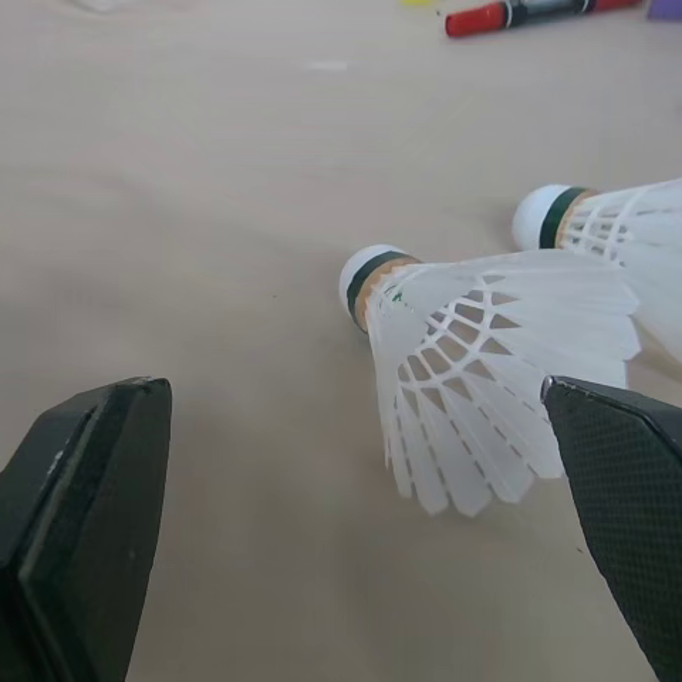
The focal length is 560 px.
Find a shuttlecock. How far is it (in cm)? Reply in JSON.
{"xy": [469, 334], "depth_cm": 14.7}
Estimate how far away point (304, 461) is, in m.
0.147
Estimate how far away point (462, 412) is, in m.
0.136
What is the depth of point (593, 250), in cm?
17.9
